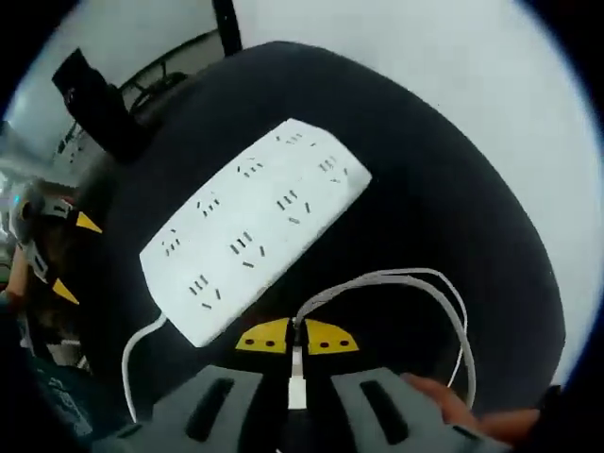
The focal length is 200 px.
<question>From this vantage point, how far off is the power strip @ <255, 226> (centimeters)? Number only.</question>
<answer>13.8</answer>
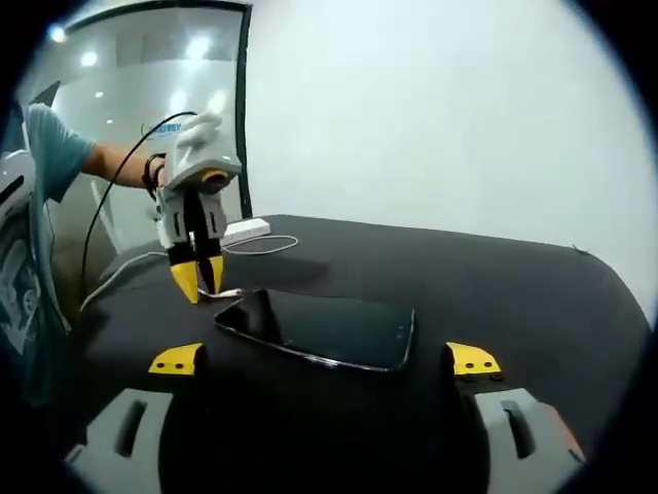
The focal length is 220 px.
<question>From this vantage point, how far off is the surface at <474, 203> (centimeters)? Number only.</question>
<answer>38.1</answer>
